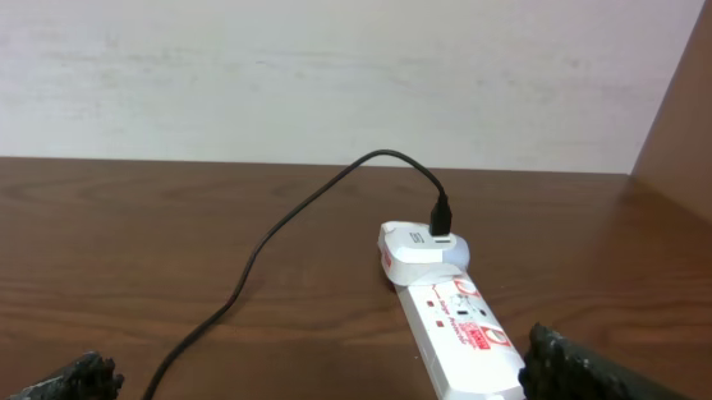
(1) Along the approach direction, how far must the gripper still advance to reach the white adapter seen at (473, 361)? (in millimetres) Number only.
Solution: 149
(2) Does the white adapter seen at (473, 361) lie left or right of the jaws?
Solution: right
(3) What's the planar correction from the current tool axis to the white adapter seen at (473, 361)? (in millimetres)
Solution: 116 to the right, 130 down
